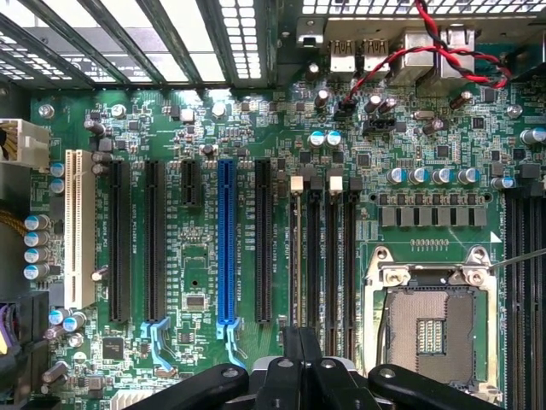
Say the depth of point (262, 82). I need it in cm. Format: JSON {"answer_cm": 18.8}
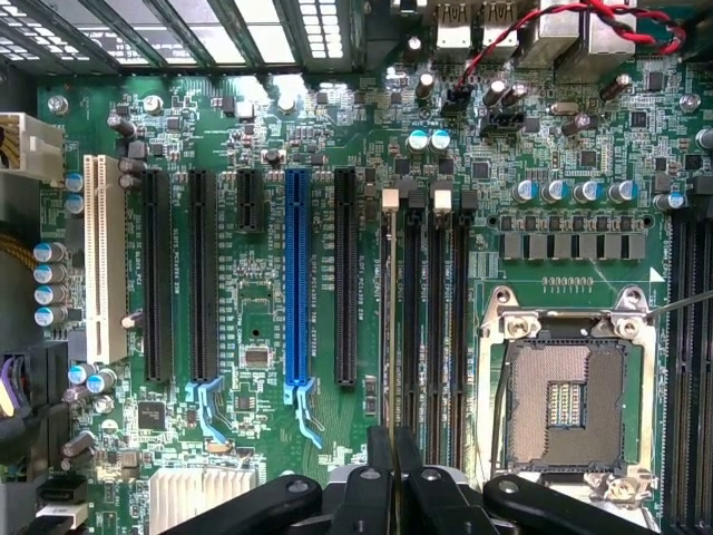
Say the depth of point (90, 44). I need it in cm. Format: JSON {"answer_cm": 16.6}
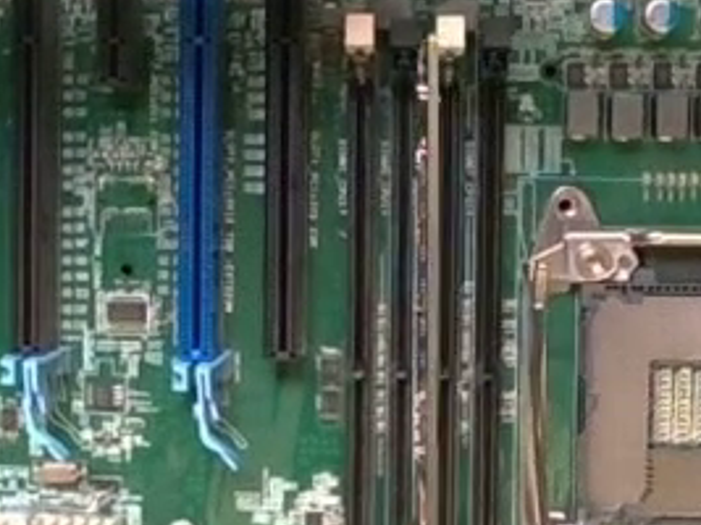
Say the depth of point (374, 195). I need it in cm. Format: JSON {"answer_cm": 25.1}
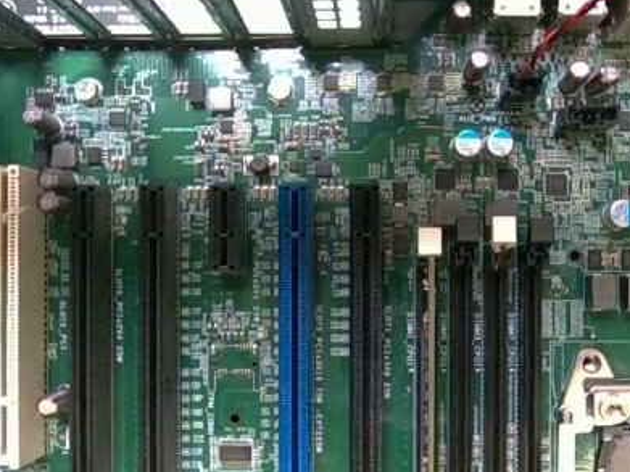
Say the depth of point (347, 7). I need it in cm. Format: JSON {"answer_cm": 17.0}
